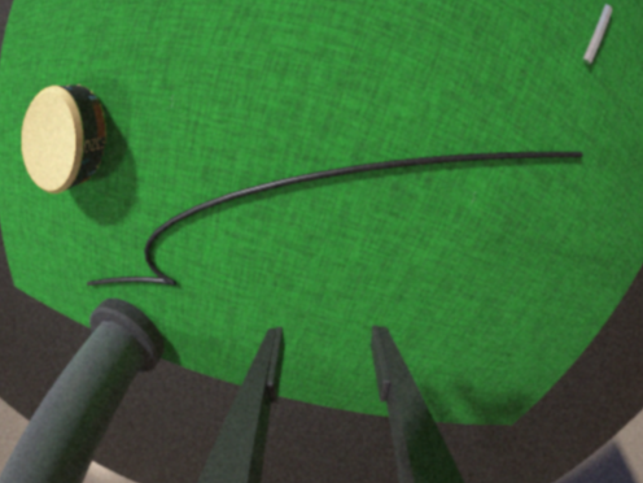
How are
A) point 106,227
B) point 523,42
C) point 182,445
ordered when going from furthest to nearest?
point 182,445 > point 106,227 > point 523,42

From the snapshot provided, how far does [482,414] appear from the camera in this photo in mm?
303

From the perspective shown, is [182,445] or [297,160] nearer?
[297,160]

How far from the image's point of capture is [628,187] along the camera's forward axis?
171 mm

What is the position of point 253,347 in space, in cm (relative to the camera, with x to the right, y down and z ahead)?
(-6.4, 9.7, 25.8)

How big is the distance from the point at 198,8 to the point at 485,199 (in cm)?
24.2

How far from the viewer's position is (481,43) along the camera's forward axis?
14.7 centimetres

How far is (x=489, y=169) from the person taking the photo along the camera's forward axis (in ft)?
0.600

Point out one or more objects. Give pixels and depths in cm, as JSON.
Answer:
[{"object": "can", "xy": [64, 136], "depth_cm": 14.7}]

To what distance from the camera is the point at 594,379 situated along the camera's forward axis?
3.959 feet

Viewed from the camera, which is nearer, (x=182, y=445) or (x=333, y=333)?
(x=333, y=333)

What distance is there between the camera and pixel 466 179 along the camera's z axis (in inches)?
7.39

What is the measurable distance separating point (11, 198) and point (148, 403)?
66.25 inches

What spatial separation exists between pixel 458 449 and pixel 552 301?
6.343 ft

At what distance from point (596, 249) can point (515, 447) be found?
236.7cm

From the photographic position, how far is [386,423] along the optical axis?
4.295ft

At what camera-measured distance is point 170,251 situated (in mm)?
220

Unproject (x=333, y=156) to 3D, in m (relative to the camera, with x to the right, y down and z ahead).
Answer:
(0.008, -0.055, 0.187)
